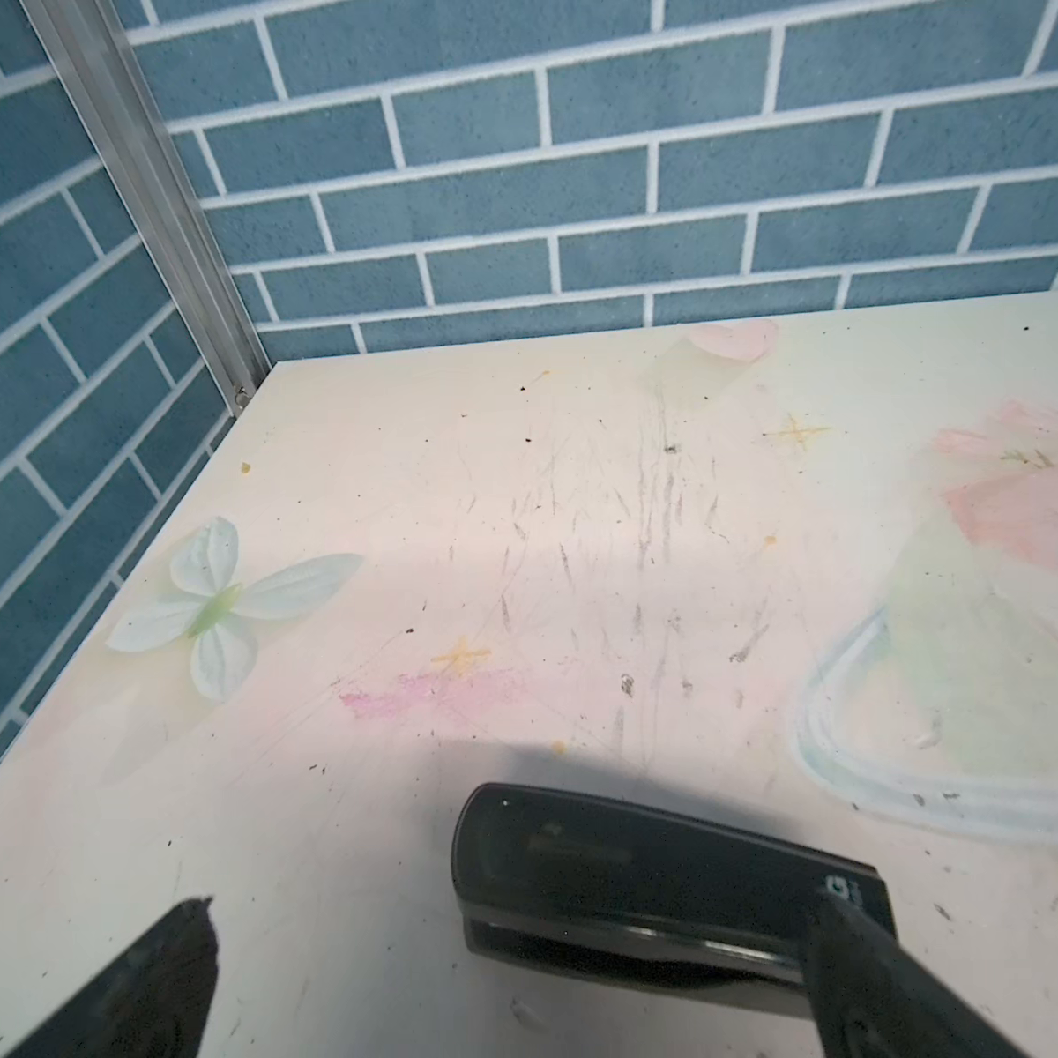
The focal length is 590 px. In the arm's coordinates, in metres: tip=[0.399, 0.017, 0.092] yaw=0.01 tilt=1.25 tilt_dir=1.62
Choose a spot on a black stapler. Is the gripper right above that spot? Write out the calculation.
Black stapler: pixel (604, 890)
Spot straight below the gripper: (544, 1019)
Offset right in the image ≈ 0.018 m
Offset up in the image ≈ 0.015 m
Image right, in the arm's axes = (cos(yaw), sin(yaw)) = (cos(0.01), sin(0.01)) = (1.000, 0.010)
Image up, in the arm's axes = (-sin(yaw), cos(yaw)) = (-0.010, 1.000)
Move = offset right × image right + offset up × image up = 0.018 × (1.000, 0.010) + 0.015 × (-0.010, 1.000) = (0.018, 0.015) m
New position = tip + move = (0.399, 0.017) + (0.018, 0.015) = (0.417, 0.032) m
Distance to move = √(0.018² + 0.015²) = 0.023 m
Lined up (within 0.02 m)? 0.023 ≥ 0.02, so no
